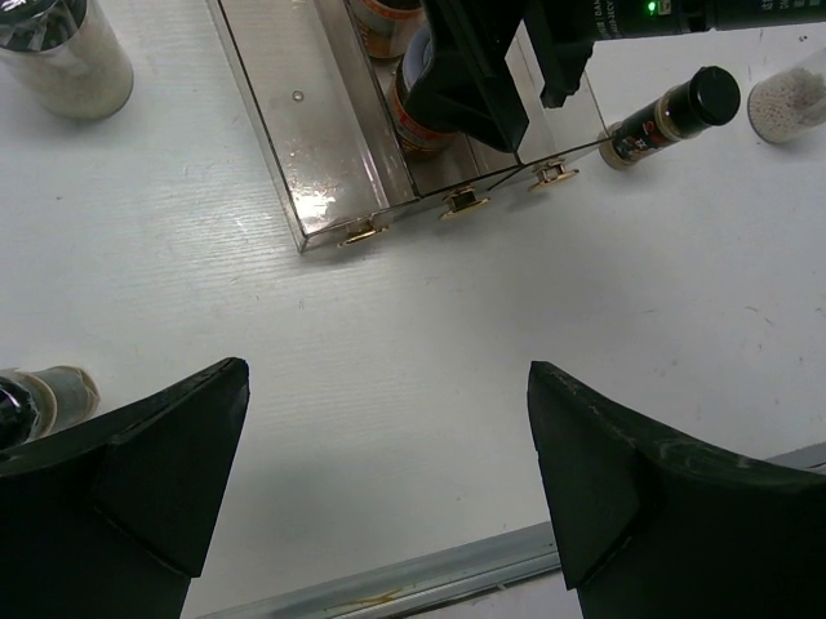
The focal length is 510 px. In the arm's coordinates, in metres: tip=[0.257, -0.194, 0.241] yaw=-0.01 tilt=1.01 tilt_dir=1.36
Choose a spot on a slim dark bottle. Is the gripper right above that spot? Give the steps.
Slim dark bottle: at (701, 103)
Going straight down, the gripper lands at: (304, 365)
Offset right in the picture ≈ 0.250 m
Offset up in the picture ≈ 0.179 m
Picture right, in the arm's axes = (cos(yaw), sin(yaw)) = (cos(-0.01), sin(-0.01)) = (1.000, -0.010)
Picture up, in the arm's axes = (-sin(yaw), cos(yaw)) = (0.010, 1.000)
Move = offset right × picture right + offset up × picture up = 0.250 × (1.000, -0.010) + 0.179 × (0.010, 1.000) = (0.252, 0.176) m
Goal = tip + move = (0.257, -0.194) + (0.252, 0.176) = (0.509, -0.018) m
Length of the move = √(0.252² + 0.176²) = 0.307 m
Lined up (within 0.02 m)? 0.307 ≥ 0.02, so no
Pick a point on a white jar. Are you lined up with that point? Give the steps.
White jar: at (61, 50)
Going straight down, the gripper lands at: (304, 365)
Offset right in the picture ≈ -0.139 m
Offset up in the picture ≈ 0.165 m
Picture right, in the arm's axes = (cos(yaw), sin(yaw)) = (cos(-0.01), sin(-0.01)) = (1.000, -0.010)
Picture up, in the arm's axes = (-sin(yaw), cos(yaw)) = (0.010, 1.000)
Move = offset right × picture right + offset up × picture up = -0.139 × (1.000, -0.010) + 0.165 × (0.010, 1.000) = (-0.137, 0.166) m
Goal = tip + move = (0.257, -0.194) + (-0.137, 0.166) = (0.120, -0.028) m
Length of the move = √((-0.137)² + 0.166²) = 0.215 m
Lined up (within 0.02 m)? 0.215 ≥ 0.02, so no
